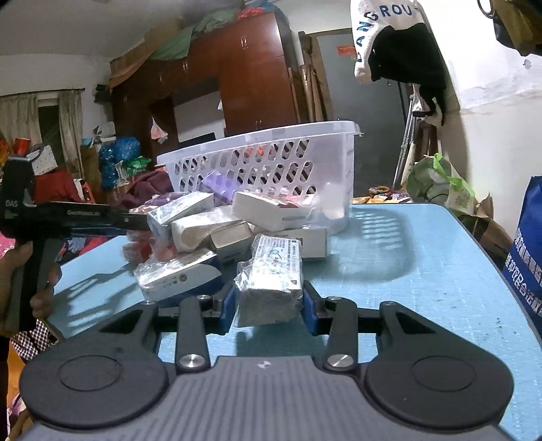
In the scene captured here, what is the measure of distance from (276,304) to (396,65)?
1.267 metres

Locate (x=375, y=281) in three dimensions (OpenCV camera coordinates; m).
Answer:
(0.086, 0.044, 0.187)

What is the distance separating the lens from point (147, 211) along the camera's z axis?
0.279 meters

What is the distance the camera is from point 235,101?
2400mm

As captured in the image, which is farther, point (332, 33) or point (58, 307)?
point (332, 33)

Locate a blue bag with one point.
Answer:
[524,244]

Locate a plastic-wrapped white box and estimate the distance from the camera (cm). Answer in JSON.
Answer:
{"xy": [271, 284], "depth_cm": 11.7}

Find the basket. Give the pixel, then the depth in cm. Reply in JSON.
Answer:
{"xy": [264, 163], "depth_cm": 27.5}

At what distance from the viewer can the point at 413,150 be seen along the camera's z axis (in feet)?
4.869

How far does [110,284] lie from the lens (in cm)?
24.8

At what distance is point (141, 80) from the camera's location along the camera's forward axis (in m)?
2.674

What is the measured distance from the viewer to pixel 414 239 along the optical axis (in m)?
0.241

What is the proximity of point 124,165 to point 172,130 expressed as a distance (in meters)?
0.865

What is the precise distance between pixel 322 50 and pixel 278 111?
89.8 centimetres

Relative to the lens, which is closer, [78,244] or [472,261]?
[472,261]

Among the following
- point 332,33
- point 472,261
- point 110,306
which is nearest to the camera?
point 472,261

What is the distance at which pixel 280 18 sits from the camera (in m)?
2.055

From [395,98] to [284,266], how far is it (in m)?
2.730

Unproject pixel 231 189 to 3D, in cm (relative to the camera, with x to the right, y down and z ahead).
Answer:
(-4.5, -4.5, 30.8)

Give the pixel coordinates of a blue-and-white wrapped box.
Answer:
(179,275)

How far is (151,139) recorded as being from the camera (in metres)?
2.945
